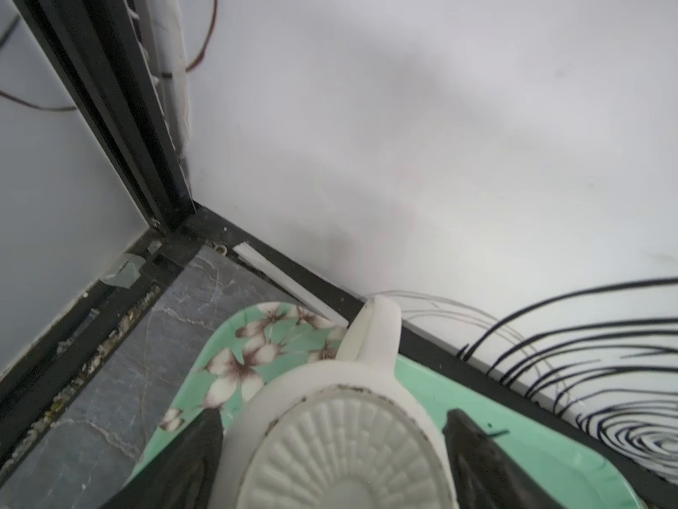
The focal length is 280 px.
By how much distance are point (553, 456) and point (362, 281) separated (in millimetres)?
178

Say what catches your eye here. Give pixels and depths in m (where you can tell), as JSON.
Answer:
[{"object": "white mug", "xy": [348, 441]}, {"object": "tray", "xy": [515, 433], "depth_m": 0.201}]

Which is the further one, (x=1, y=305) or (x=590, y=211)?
(x=1, y=305)

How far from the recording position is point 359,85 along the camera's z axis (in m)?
0.136

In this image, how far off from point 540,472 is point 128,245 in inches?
13.97

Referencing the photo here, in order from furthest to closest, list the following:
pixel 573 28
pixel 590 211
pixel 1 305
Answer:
1. pixel 1 305
2. pixel 590 211
3. pixel 573 28

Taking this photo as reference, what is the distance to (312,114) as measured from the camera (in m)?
0.156

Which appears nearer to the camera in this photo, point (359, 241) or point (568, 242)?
point (568, 242)

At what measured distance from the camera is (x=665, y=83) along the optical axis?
0.312ft

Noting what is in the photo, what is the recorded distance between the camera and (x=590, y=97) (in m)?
0.105

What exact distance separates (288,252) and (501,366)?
19.5 cm

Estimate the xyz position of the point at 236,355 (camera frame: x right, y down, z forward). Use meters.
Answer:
(-0.065, 0.060, 0.179)

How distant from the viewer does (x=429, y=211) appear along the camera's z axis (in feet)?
0.548

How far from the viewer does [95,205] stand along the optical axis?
19.5 cm

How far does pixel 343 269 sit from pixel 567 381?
187 mm

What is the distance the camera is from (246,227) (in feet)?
0.793

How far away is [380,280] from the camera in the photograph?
22.2 centimetres

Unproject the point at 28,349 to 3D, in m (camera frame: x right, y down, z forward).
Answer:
(-0.215, 0.061, 0.192)
